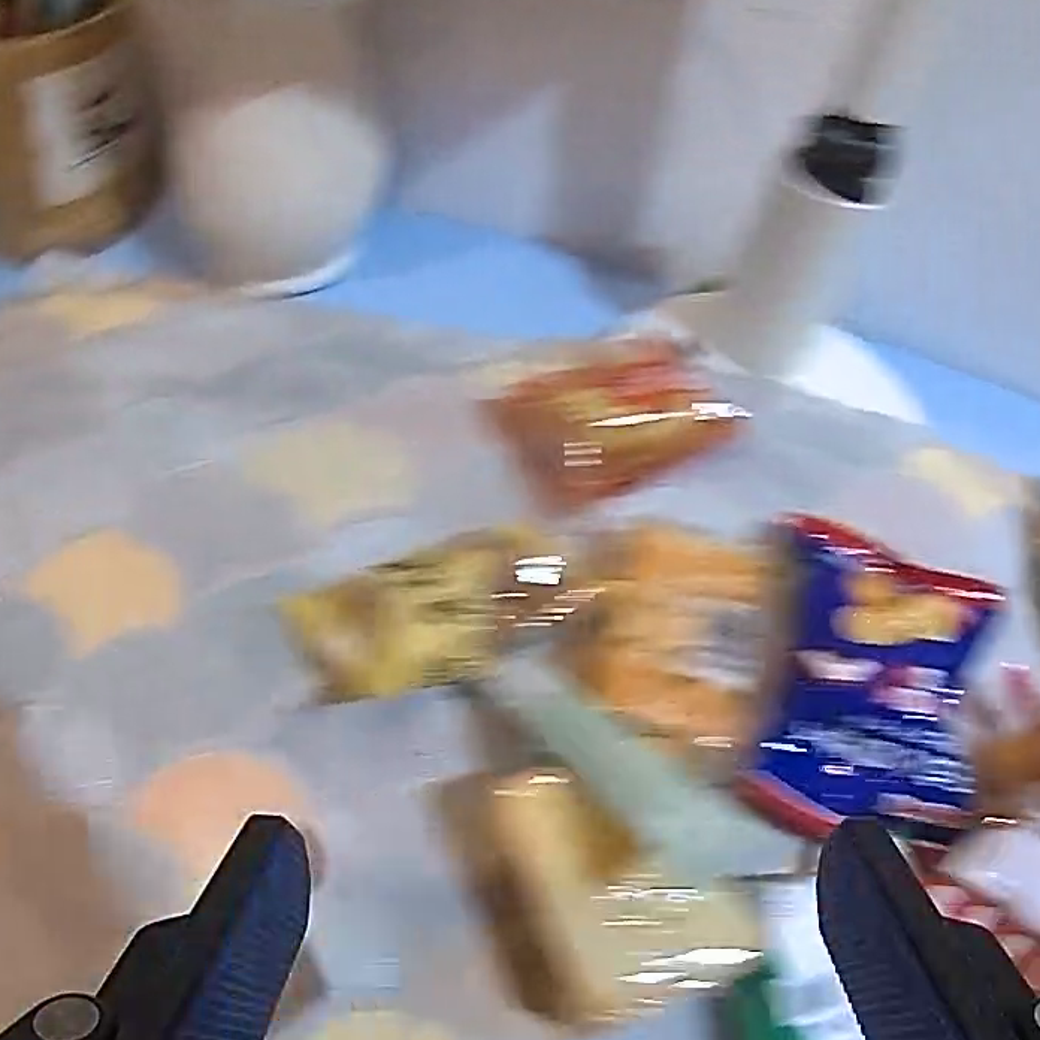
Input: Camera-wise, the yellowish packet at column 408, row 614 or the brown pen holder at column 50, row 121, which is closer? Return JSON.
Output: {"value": "yellowish packet"}
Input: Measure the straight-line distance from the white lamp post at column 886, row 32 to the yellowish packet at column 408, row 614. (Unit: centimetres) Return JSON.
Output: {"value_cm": 25.9}
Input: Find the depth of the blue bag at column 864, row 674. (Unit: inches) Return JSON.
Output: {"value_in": 11.5}
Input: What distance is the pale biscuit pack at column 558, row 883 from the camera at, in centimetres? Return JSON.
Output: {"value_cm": 23.6}
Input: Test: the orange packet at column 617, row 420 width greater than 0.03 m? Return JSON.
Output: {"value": true}
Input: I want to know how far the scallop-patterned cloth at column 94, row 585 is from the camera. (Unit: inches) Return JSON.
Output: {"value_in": 11.4}
